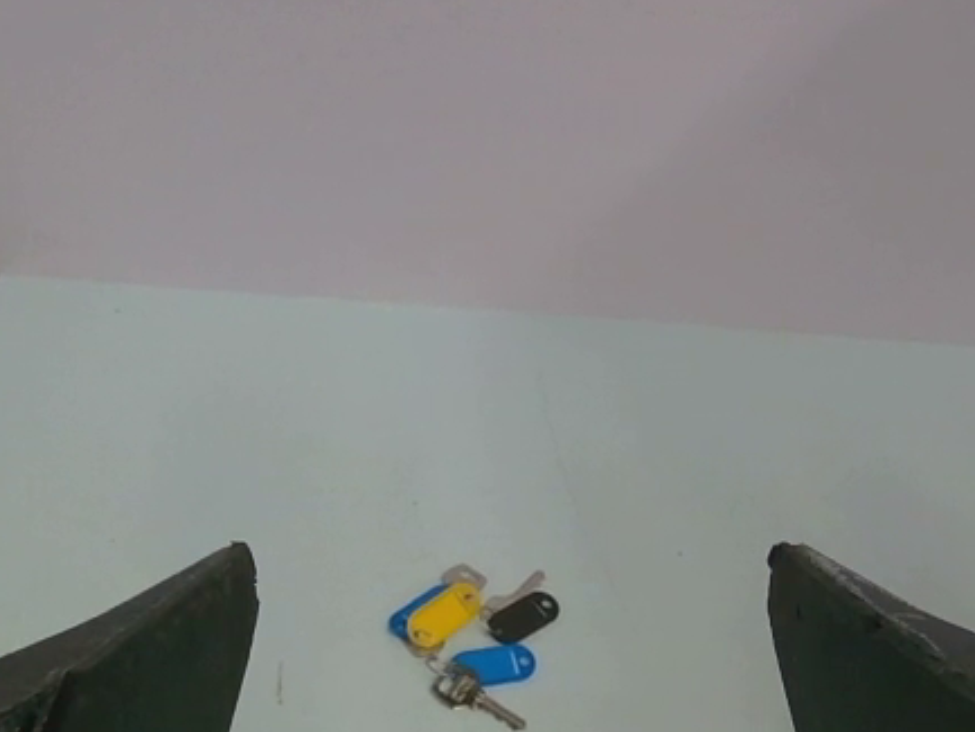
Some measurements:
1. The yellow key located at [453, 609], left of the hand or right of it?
left
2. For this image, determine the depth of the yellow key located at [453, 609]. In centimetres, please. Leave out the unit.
50.0
